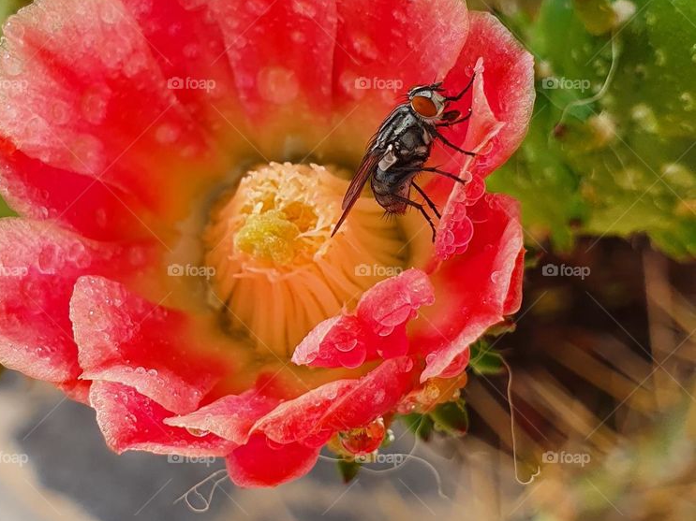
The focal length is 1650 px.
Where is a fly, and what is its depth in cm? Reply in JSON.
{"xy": [407, 152], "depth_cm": 9.6}
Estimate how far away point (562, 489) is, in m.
0.136
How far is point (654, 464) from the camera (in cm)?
13.4
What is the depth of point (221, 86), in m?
0.106
